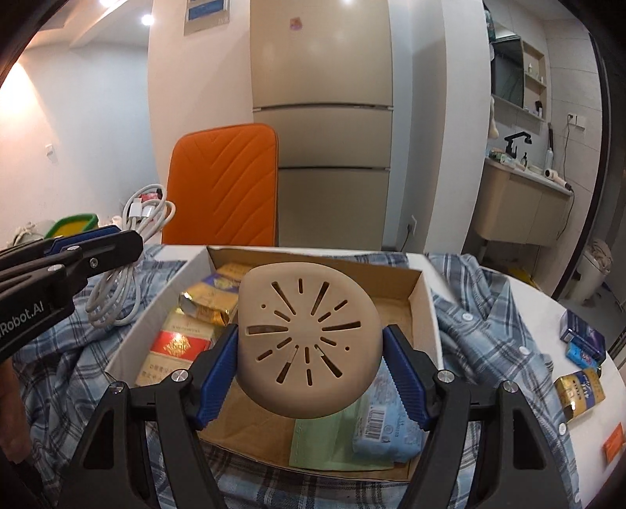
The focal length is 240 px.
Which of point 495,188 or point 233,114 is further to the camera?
point 233,114

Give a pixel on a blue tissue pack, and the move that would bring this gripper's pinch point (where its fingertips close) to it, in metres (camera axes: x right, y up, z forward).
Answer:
[391,422], offset (0.046, -0.058, -0.014)

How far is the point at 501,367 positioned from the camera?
13.3cm

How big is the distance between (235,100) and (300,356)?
1464mm

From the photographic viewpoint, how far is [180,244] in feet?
1.95

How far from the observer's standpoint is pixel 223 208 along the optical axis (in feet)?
1.70

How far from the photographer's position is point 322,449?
0.400 ft

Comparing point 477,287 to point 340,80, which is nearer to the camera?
point 477,287

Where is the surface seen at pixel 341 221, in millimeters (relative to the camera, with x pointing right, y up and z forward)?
(119, 173, 974)

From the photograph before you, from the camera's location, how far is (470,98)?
2.161 ft

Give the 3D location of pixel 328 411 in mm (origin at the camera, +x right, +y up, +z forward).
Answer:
(7, -64, 91)

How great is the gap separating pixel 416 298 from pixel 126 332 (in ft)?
1.01

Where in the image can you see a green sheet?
(332, 443)

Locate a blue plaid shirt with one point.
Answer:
(477, 313)

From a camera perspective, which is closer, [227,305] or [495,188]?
[227,305]

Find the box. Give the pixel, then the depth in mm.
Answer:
[424,313], 181 mm

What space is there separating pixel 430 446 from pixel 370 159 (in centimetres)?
90.6

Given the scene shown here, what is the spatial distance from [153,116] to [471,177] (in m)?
1.90

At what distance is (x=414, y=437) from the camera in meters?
0.11

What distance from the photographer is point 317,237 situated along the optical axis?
102.0cm

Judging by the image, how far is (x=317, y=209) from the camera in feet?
3.11
